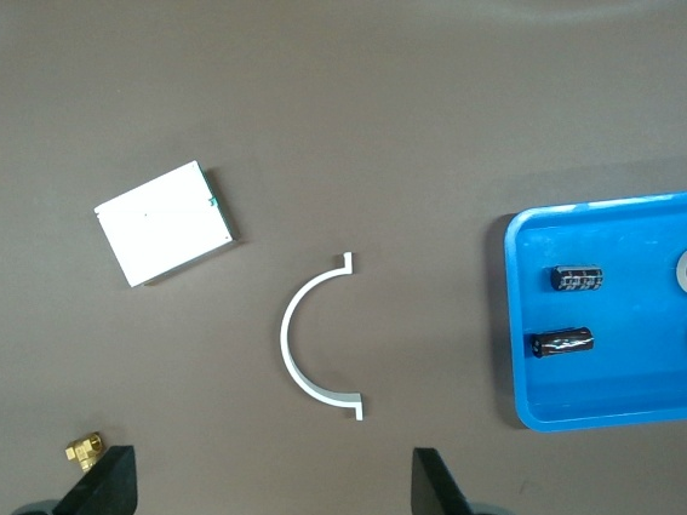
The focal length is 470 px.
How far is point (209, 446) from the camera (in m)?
0.59
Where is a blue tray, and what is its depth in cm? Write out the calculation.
Location: (629, 381)
Edges: (594, 202), (609, 424)
Size in the image = √((609 - 594)² + (424 - 202)²) = 223 px
True size ≈ 25.9 cm
Distance = focal length · true size / size in the image = 470 · 25.9 / 223 = 54.6 cm
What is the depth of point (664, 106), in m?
0.55
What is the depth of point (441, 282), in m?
0.57
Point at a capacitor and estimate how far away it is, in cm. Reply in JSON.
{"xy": [567, 339], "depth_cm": 54.1}
